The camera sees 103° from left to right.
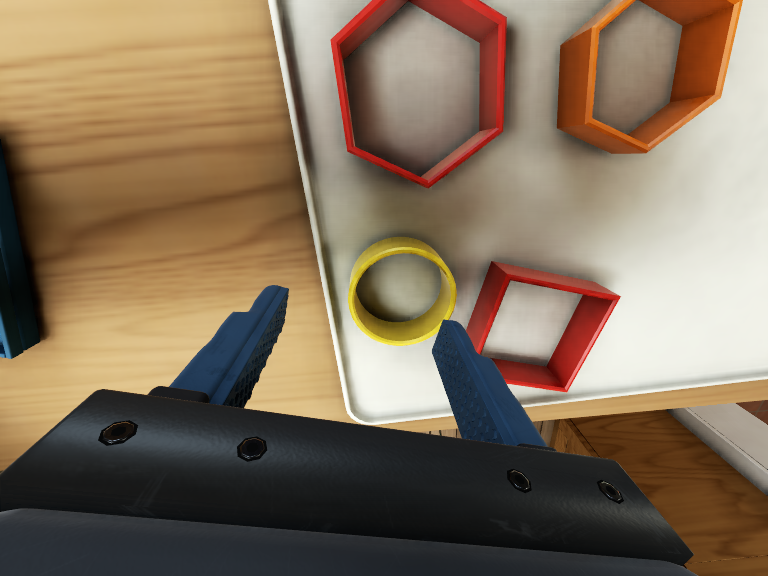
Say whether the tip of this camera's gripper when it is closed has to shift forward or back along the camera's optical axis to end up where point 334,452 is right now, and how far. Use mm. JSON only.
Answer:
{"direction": "back", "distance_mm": 96}

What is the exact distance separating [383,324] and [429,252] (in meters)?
0.063

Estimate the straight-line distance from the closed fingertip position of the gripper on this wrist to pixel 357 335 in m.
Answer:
0.069

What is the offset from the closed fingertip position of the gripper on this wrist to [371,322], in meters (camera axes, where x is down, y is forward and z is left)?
(0.006, 0.049, -0.001)

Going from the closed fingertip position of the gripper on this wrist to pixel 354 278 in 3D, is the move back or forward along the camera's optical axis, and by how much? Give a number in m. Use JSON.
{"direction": "forward", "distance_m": 0.022}

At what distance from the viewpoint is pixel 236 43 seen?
0.154 m

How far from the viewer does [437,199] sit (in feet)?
0.604

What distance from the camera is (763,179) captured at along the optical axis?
19.0 cm

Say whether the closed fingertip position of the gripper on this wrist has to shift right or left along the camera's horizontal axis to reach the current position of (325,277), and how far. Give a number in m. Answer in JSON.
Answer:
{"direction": "left", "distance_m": 0.027}

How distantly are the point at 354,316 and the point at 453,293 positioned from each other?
0.196 feet

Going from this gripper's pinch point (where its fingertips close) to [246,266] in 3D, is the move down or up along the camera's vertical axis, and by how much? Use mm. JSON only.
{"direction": "up", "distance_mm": 30}

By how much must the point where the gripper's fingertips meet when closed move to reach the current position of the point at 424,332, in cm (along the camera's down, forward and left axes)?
(1.2, 4.3, -3.5)

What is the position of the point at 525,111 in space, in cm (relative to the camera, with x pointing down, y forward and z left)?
(-9.7, 16.8, -7.7)

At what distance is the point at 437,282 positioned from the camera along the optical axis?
0.674 ft

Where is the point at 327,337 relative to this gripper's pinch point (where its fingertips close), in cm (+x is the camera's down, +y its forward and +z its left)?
(2.0, 7.3, 3.2)

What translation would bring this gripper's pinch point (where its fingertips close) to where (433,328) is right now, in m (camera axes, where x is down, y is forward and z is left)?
(0.009, 0.040, -0.040)

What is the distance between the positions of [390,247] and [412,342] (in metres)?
0.062

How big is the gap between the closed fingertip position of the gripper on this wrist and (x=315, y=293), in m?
0.071

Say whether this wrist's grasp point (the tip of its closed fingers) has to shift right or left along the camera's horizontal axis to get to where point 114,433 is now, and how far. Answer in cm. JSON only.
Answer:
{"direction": "left", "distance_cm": 3.3}

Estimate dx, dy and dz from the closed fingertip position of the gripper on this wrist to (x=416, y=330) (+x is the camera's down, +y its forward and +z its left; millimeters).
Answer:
(11, 49, -31)
